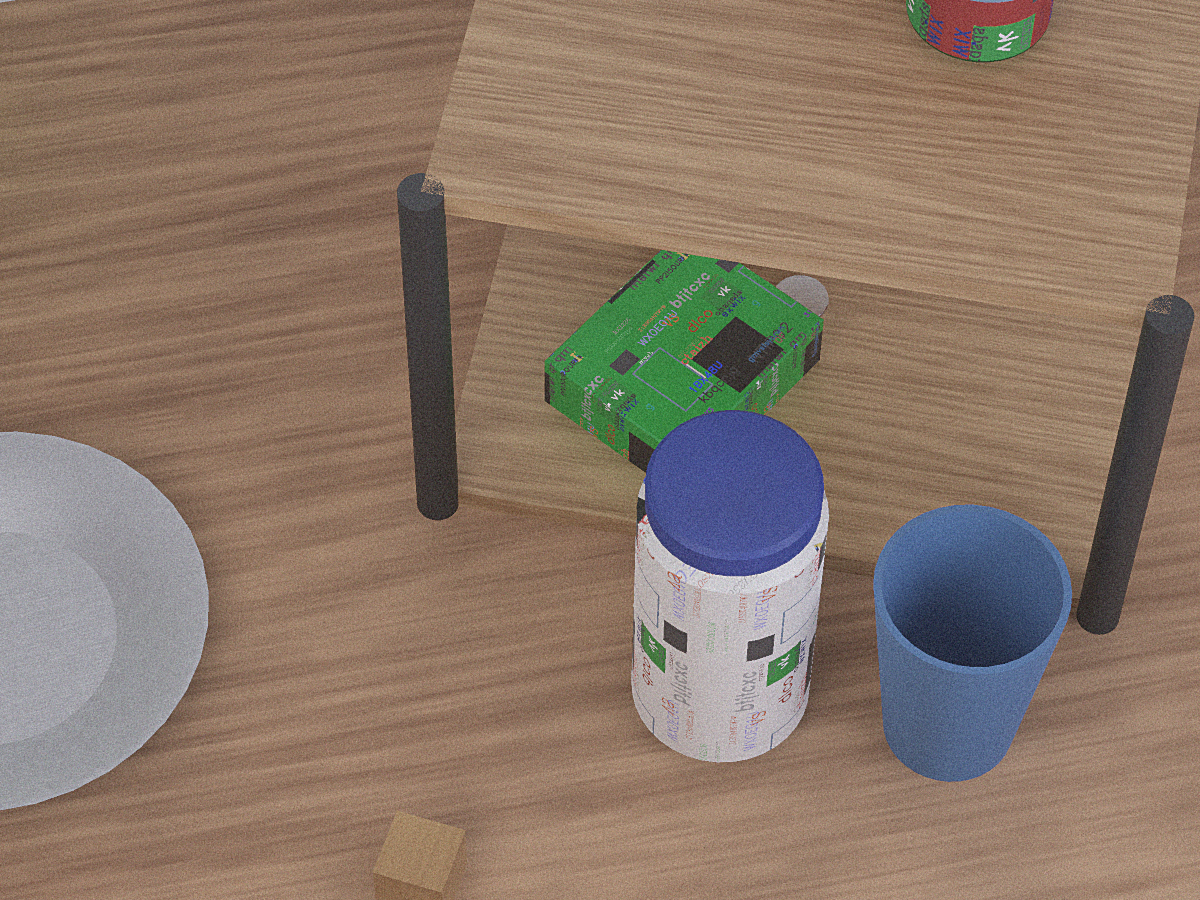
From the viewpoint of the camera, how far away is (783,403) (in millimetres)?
1462

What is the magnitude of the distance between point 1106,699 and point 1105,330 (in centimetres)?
16.8

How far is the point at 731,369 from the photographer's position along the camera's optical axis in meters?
1.434

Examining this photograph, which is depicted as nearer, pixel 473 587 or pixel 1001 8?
pixel 1001 8

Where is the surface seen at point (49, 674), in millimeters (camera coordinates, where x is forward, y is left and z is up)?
(1398, 212, -87)

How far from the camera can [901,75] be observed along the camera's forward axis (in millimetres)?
1308

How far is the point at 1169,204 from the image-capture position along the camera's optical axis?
50.26 inches

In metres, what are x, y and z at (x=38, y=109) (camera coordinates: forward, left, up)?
(1.556, 0.241, 0.146)

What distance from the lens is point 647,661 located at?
1346 mm

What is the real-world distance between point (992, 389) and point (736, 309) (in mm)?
110

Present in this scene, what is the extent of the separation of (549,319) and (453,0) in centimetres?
18.5

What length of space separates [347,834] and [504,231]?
0.948 feet

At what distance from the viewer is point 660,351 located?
1439 millimetres

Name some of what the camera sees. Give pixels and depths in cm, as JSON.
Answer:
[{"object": "box", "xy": [680, 352], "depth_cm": 143.9}, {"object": "cube", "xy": [420, 860], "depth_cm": 133.0}]

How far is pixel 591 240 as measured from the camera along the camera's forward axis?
150.6 centimetres

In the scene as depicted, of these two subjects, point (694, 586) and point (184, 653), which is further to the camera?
point (184, 653)

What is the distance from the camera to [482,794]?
4.512ft

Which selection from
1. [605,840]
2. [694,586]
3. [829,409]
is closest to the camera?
[694,586]
